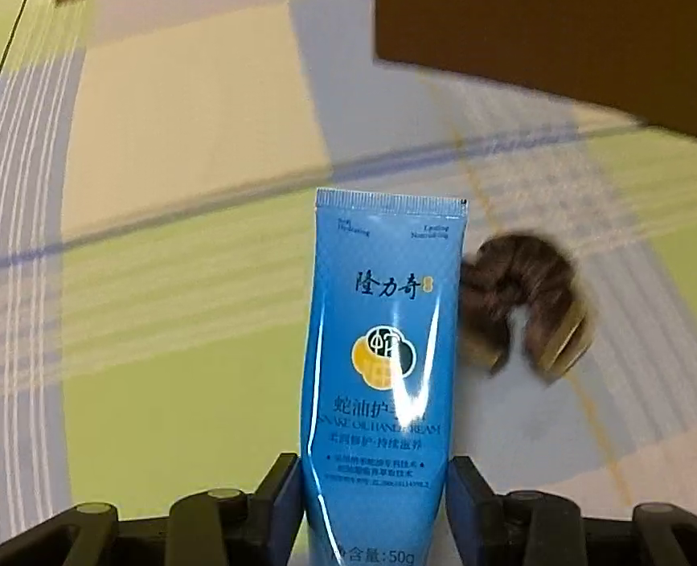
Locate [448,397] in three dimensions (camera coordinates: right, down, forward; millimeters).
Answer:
(27, 31, 157)

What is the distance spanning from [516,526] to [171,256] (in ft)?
0.737

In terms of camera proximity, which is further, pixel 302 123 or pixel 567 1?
pixel 302 123

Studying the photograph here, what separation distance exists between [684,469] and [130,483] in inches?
9.14

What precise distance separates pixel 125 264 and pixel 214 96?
0.121m

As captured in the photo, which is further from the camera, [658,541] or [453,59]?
[453,59]

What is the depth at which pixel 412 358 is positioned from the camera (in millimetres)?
159

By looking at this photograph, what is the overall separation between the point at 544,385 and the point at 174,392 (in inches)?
6.20

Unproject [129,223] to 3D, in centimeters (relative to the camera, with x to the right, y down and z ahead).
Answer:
(-11.3, -3.2, 29.3)

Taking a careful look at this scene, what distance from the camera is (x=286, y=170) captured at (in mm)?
309

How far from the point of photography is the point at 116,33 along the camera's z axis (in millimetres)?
382

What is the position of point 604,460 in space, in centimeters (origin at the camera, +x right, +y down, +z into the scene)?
(10.5, 7.2, 22.3)

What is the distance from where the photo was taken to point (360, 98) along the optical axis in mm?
336

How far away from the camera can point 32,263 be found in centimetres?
28.2

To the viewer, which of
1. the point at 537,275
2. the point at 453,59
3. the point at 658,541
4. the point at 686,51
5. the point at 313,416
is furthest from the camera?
the point at 453,59

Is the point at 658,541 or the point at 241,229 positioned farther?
the point at 241,229

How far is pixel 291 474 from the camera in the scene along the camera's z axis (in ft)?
0.442

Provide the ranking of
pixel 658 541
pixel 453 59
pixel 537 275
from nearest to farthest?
pixel 658 541
pixel 537 275
pixel 453 59

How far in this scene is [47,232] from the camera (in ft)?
0.957

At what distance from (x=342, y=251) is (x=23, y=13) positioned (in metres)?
0.421

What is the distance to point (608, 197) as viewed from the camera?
0.980 feet

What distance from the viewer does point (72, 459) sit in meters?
0.228

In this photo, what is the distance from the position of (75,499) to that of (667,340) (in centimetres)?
27.3
